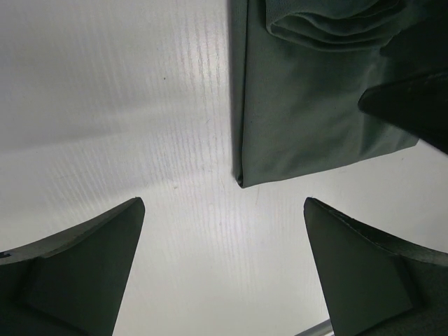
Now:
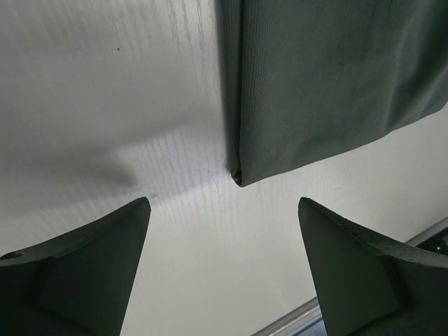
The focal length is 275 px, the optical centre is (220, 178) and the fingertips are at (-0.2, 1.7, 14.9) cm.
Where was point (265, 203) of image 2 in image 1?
[264, 209]
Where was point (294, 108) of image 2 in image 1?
[284, 128]
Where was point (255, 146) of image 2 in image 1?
[254, 155]
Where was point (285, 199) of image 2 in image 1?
[281, 208]
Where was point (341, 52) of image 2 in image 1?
[319, 90]
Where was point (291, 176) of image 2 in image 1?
[285, 188]
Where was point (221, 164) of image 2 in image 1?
[228, 170]
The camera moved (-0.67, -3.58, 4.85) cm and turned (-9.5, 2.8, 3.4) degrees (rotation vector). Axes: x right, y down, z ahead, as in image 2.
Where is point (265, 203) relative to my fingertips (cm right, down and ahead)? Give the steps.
In image 1: (264, 209)
Lens distortion: small
With the camera's turn undone = (264, 209) rotated by (9.5, -2.8, -3.4) degrees = (251, 161)
Parallax in y = 161 − 203 = -42 px
Pixels from centre = 161 − 178 = -17 px
Depth = (focal length × move down − pixels from centre × move ahead) / parallax = (275 × (-3.58) − (-17) × 4.85) / (-42) = (-984.5 − (-82.45)) / (-42) = -902.05 / (-42) = 21.5 cm
Right of the camera = (x − centre x) × depth / focal length = (265 − 220) × 21.5 / 275 = 3.5 cm
Down from the camera = (y − centre y) × depth / focal length = (203 − 178) × 21.5 / 275 = 2.0 cm
From the fingertips = (right, down, depth) − fingertips = (3.5, 2.0, 21.5) − (-0.2, 1.7, 14.9) = (3.7, 0.3, 6.6) cm
If I closed now, would that point be between the fingertips? no
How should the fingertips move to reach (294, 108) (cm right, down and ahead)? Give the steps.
In image 1: (284, 128)
Lens distortion: small
With the camera's turn undone = (284, 128) rotated by (9.5, -2.8, -3.4) degrees = (268, 76)
Parallax in y = 76 − 108 = -32 px
Pixels from centre = 76 − 178 = -102 px
Depth = (focal length × move down − pixels from centre × move ahead) / parallax = (275 × (-3.58) − (-102) × 4.85) / (-32) = (-984.5 − (-494.7)) / (-32) = -489.8 / (-32) = 15.3 cm
Right of the camera = (x − centre x) × depth / focal length = (294 − 220) × 15.3 / 275 = 4.1 cm
Down from the camera = (y − centre y) × depth / focal length = (108 − 178) × 15.3 / 275 = -3.9 cm
From the fingertips = (right, down, depth) − fingertips = (4.1, -3.9, 15.3) − (-0.2, 1.7, 14.9) = (4.3, -5.6, 0.4) cm
If I closed now, would that point be between the fingertips? no
